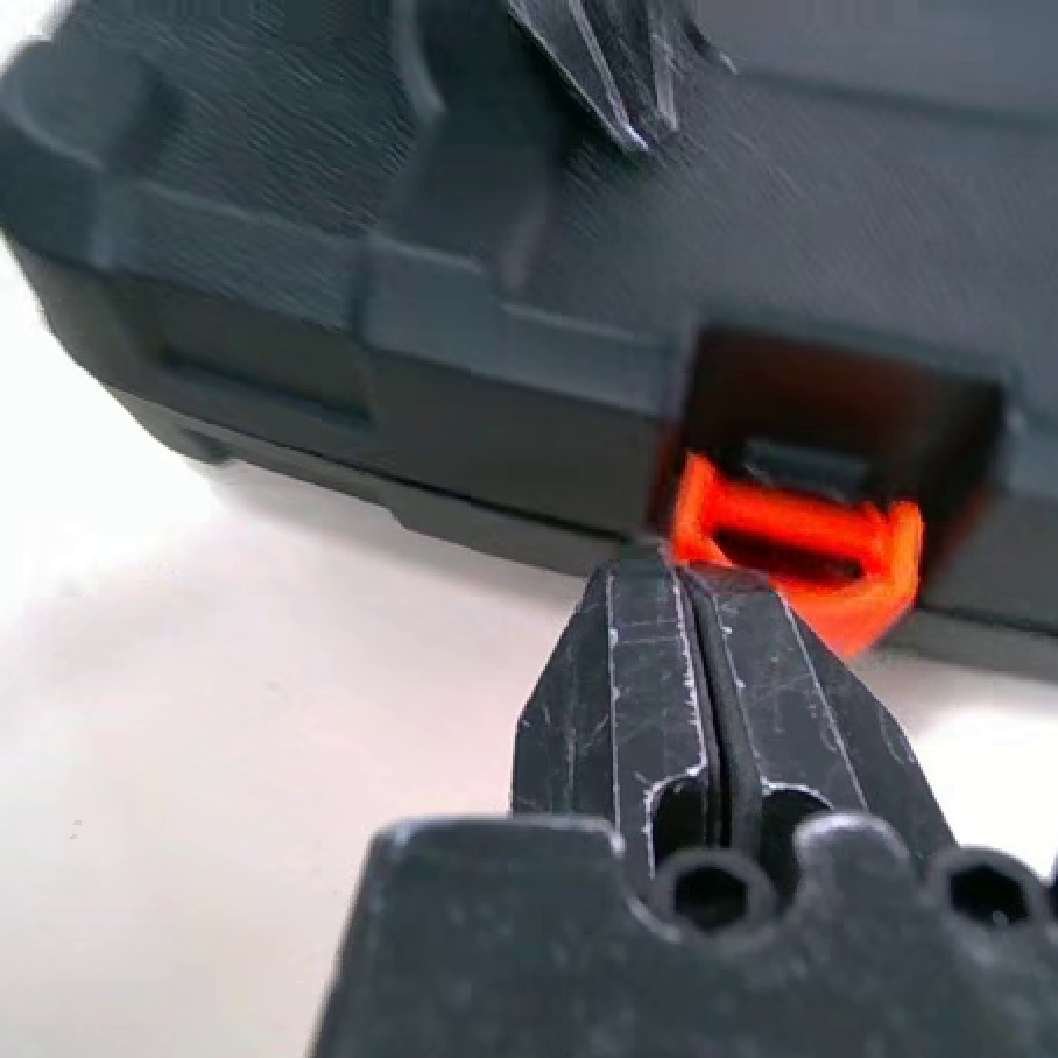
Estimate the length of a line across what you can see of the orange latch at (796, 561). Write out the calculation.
Physical span ≈ 3.0 cm
Endpoints: (671, 534), (917, 588)
Apparent span = sqrt((917 - 671)^2 + (588 - 534)^2) = 252 px
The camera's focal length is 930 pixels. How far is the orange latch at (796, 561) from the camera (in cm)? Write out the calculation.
Depth = focal length * physical span / apparent span = 930 * 3.0 / 252 = 11.1 cm
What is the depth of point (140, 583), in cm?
17.0
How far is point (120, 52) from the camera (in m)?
0.118
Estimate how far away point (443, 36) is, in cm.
11.8
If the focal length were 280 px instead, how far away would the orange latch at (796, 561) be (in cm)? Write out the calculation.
Depth = focal length * physical span / apparent span = 280 * 3.0 / 252 = 3.3 cm
